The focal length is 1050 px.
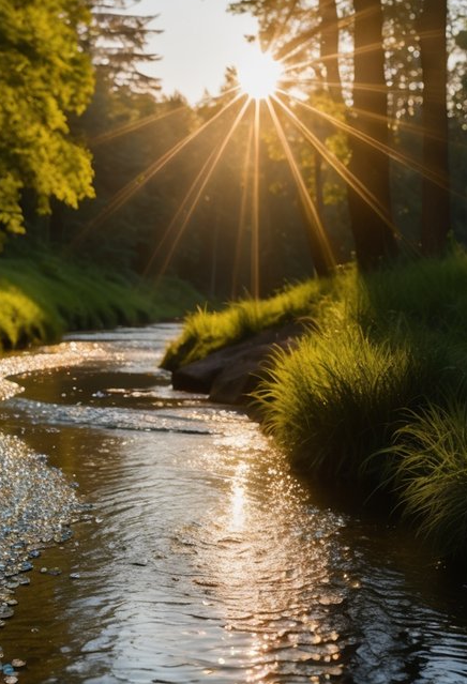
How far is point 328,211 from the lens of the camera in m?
62.0

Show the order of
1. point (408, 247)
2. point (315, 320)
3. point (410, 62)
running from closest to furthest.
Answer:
point (315, 320) → point (408, 247) → point (410, 62)

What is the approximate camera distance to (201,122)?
63.7 feet

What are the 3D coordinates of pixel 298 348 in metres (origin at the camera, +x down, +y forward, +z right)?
(0.06, 10.92, 0.67)

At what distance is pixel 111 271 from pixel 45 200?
2291cm

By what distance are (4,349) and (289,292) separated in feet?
21.2

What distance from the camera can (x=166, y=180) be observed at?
61.9 m

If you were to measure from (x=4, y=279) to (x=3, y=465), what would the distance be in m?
18.2

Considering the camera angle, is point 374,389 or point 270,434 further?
point 270,434

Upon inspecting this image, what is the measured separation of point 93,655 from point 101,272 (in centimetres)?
4007

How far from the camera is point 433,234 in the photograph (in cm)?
1491

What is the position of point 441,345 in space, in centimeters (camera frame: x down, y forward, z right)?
(2, 812, 159)

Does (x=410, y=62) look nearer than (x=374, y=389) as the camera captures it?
No

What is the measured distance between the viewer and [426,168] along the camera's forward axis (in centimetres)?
1455

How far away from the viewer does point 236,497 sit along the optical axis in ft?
22.5

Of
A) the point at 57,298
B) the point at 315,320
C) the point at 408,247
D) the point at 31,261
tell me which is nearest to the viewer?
the point at 315,320

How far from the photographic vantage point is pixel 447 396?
7250mm

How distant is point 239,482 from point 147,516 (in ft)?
4.07

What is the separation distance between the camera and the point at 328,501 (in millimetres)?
6968

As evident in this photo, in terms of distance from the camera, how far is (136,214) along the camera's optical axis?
182 feet

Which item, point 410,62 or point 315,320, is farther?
point 410,62

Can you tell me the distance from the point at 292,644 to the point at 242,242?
66555mm

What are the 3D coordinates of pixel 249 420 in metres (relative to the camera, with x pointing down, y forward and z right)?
(0.79, 10.66, 0.15)
